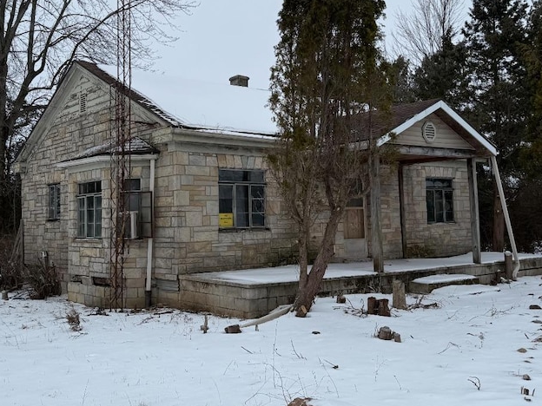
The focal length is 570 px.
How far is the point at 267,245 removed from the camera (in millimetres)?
12514

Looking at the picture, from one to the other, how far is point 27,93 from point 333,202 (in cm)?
1638

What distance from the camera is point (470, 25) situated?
25824mm

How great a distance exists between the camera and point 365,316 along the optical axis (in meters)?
9.20

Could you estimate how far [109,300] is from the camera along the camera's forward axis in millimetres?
11088

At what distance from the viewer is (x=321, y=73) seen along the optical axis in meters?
8.89

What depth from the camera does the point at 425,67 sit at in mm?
25131

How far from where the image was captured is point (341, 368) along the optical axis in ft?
21.0

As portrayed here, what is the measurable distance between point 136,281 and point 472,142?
864cm

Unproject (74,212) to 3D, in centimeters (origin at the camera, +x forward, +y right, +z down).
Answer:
(1246, -441, 23)

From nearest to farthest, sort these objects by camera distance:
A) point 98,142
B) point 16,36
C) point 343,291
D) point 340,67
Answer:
point 340,67, point 343,291, point 98,142, point 16,36

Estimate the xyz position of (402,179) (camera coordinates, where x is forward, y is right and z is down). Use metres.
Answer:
(15.23, 3.40, -0.63)

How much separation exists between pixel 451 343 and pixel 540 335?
1245mm

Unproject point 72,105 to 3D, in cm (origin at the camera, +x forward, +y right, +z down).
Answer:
(1465, -526, -259)

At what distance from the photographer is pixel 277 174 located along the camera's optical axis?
9.31 meters

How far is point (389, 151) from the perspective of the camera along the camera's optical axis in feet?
32.3

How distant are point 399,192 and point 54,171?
9.33 metres

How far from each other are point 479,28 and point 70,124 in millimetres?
18853

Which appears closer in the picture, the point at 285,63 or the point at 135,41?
the point at 285,63

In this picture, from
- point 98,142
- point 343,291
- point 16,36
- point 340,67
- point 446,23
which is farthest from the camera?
point 446,23

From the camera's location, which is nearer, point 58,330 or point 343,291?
point 58,330

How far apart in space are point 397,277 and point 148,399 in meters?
7.68

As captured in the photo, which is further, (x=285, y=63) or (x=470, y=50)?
(x=470, y=50)
